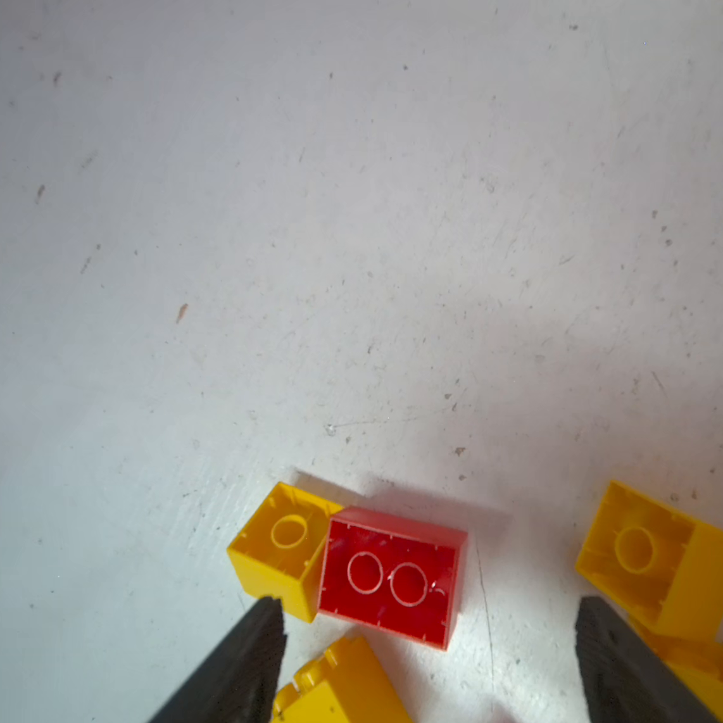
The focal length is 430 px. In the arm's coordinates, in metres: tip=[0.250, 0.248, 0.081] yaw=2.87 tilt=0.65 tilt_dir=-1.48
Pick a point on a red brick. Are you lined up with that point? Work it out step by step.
Red brick: pixel (392, 576)
Where the gripper would land if lowered vertically: (456, 563)
Error right in the image ≈ -0.022 m
Error up in the image ≈ -0.005 m
Image right, in the arm's axes = (cos(yaw), sin(yaw)) = (cos(2.87), sin(2.87)) = (-0.963, 0.268)
Image up, in the arm's axes = (-sin(yaw), cos(yaw)) = (-0.268, -0.963)
Move = error right * image right + error up * image up = -0.022 * (-0.963, 0.268) + (-0.005) * (-0.268, -0.963) = (0.023, -0.001) m
Target = tip + move = (0.250, 0.248) + (0.023, -0.001) = (0.273, 0.247) m
Length of the move = sqrt(0.023^2 + (-0.001)^2) = 0.023 m
Lined up (within 0.02 m)? 0.023 >= 0.02, so no
